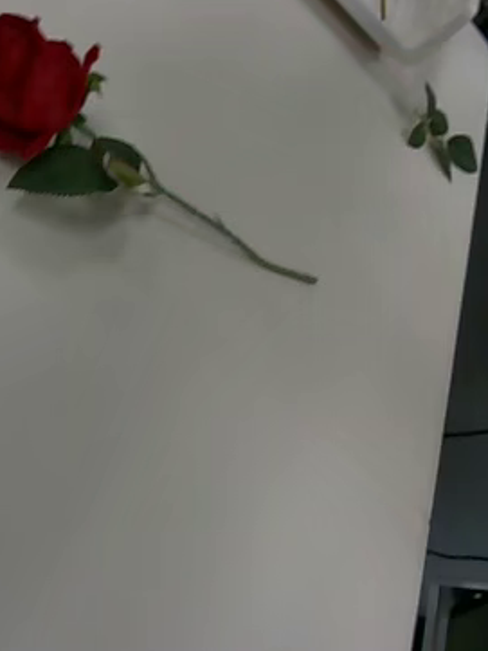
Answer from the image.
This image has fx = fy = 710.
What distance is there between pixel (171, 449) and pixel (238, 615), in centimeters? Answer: 10.8 centimeters
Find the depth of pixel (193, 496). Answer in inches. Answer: 17.5 inches
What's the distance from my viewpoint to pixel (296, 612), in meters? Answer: 0.462 meters
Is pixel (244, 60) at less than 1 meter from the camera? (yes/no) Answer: yes
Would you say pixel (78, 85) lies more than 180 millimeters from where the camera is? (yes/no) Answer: yes
